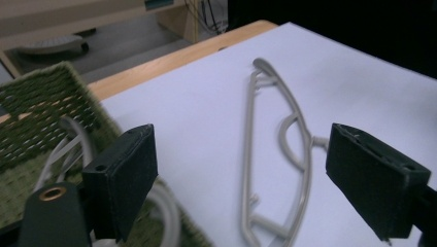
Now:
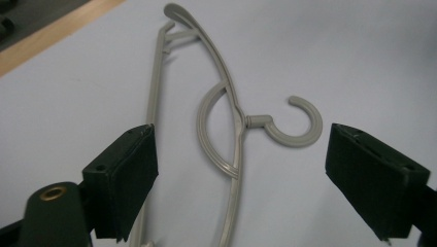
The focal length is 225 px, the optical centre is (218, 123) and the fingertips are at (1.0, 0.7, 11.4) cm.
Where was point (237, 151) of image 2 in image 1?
[306, 156]
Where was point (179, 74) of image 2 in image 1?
[264, 104]
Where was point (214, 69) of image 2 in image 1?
[288, 105]
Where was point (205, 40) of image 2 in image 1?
[281, 85]
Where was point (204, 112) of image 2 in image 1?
[283, 129]
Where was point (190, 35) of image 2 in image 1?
[269, 80]
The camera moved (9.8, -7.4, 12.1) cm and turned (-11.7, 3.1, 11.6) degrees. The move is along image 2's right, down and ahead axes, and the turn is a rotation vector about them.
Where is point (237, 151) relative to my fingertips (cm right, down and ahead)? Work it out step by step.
Match in image 1: (306, 156)
Lens distortion: small
With the camera's turn undone = (306, 156) rotated by (11.7, -3.1, -11.6) degrees = (292, 93)
Shift in y = 93 - 151 = -58 px
Pixels from centre = 93 - 123 = -30 px
Depth = (focal length × move down - pixels from centre × move ahead) / shift = (225 × (-7.4) - (-30) × 12.1) / (-58) = (-1665 - (-363)) / (-58) = -1302 / (-58) = 22.4 cm
Right of the camera = (x - centre x) × depth / focal length = (237 - 218) × 22.4 / 225 = 1.9 cm
Down from the camera = (y - centre y) × depth / focal length = (151 - 123) × 22.4 / 225 = 2.8 cm
Offset = (right, down, depth) - fingertips = (1.9, 2.8, 22.4) - (1.0, 0.7, 11.4) = (0.9, 2.1, 11.0) cm
Between the fingers? no
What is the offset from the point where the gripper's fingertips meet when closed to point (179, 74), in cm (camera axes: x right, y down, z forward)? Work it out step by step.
Match in image 1: (264, 104)
Lens distortion: small
With the camera's turn undone = (264, 104) rotated by (11.7, -3.1, -11.6) degrees = (244, 49)
Shift in x = 244 - 179 = 65 px
Pixels from centre = 244 - 218 = 26 px
Depth = (focal length × move right - pixels from centre × move ahead) / shift = (225 × 9.8 - 26 × 12.1) / 65 = (2205 - 314.6) / 65 = 1890.4 / 65 = 29.1 cm
Right of the camera = (x - centre x) × depth / focal length = (179 - 218) × 29.1 / 225 = -5.0 cm
Down from the camera = (y - centre y) × depth / focal length = (74 - 123) × 29.1 / 225 = -6.3 cm
Offset = (right, down, depth) - fingertips = (-5.0, -6.3, 29.1) - (1.0, 0.7, 11.4) = (-6.0, -7.0, 17.7) cm
Between the fingers? no
